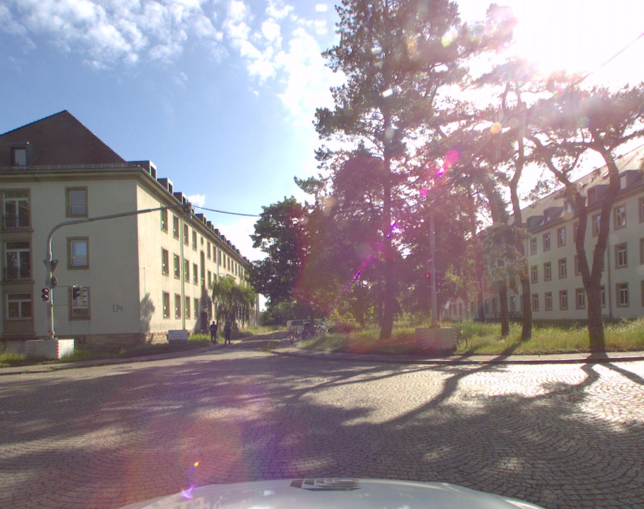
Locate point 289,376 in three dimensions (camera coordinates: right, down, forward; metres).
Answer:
(-0.89, 3.30, 11.12)

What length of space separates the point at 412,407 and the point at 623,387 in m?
4.70

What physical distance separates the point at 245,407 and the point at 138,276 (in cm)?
2428

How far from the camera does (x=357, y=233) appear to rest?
21.5 metres

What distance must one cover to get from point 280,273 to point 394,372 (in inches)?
1032

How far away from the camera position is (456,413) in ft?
20.6

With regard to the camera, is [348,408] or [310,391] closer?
[348,408]

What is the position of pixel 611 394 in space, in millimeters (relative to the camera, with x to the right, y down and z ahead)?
(5455, 2603, 7639)

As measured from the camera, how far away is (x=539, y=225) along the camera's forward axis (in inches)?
2095

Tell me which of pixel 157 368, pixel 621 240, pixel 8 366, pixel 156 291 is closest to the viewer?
pixel 157 368

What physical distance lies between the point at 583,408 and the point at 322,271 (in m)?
17.3

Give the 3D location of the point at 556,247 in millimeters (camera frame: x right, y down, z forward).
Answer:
(26771, -631, 48732)

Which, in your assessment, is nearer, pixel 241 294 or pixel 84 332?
pixel 84 332

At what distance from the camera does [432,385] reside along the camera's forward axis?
9.04m

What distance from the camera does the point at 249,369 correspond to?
13278 mm

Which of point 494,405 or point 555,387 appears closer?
point 494,405

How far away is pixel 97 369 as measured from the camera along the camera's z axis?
1529 centimetres

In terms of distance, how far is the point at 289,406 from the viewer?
7238 mm

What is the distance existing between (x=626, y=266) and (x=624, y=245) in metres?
3.31

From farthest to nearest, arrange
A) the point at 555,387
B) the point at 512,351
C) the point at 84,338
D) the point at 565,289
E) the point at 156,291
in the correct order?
the point at 565,289, the point at 156,291, the point at 84,338, the point at 512,351, the point at 555,387

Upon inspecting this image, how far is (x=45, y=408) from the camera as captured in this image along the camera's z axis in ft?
25.5

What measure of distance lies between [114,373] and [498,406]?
12130 millimetres

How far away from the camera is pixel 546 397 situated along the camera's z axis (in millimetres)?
7436
